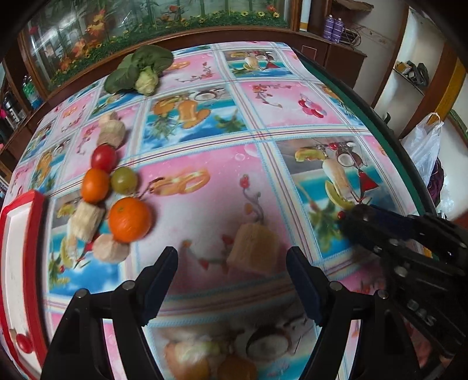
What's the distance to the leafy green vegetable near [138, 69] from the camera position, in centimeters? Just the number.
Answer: 20.4
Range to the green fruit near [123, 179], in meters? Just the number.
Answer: 0.136
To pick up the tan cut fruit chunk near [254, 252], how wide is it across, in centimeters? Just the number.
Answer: 3.6
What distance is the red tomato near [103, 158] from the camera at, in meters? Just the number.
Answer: 0.146
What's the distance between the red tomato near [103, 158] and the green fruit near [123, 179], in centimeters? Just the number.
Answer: 4.6
